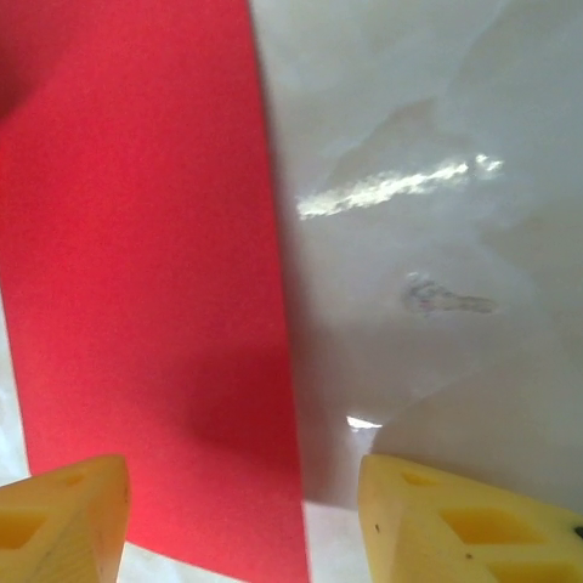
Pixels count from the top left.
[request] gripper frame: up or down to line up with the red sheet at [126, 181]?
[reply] up
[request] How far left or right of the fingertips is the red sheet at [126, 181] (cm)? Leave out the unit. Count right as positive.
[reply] -2.6
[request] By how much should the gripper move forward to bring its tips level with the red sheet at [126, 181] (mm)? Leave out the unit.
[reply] 38
